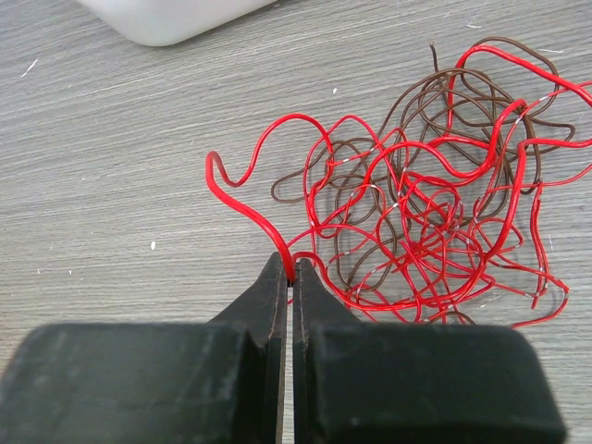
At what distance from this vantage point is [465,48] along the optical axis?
0.745ft

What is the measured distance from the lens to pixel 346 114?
0.24m

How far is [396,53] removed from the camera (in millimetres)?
240

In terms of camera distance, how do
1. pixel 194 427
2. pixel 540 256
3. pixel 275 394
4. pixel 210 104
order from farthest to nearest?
pixel 210 104, pixel 540 256, pixel 275 394, pixel 194 427

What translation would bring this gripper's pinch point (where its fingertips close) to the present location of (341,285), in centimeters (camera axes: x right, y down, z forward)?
(3.0, 2.1, 7.4)

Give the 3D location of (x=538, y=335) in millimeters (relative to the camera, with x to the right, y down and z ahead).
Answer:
(127, 60, 189)

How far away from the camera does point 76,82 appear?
326 mm

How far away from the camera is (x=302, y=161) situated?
246mm

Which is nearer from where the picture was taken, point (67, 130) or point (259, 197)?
point (259, 197)

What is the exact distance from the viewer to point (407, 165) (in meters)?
0.22

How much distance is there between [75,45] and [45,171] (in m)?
0.12

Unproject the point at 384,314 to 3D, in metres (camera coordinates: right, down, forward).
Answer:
(0.052, 0.055, 0.214)

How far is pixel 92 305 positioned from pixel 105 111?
0.534ft

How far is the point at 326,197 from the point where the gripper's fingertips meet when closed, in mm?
96

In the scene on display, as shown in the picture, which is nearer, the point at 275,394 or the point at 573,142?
the point at 275,394

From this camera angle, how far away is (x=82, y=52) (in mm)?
330

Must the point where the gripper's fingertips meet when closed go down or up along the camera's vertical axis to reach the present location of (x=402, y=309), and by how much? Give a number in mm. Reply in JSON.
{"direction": "down", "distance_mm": 33}

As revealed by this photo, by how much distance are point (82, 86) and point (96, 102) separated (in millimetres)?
26

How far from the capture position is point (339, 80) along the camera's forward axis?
249 mm

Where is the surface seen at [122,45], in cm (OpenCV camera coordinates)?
(-15.4, -15.5, 31.7)

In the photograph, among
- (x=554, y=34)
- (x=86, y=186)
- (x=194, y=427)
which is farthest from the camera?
(x=86, y=186)

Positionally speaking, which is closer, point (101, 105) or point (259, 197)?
point (259, 197)

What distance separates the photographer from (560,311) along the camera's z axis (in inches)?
7.37

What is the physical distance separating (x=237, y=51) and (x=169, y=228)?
0.476ft

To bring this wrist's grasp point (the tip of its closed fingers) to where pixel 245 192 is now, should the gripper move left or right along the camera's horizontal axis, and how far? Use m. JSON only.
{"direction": "left", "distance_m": 0.034}

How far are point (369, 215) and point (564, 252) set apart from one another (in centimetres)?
10.6

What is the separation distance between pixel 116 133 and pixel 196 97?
78mm
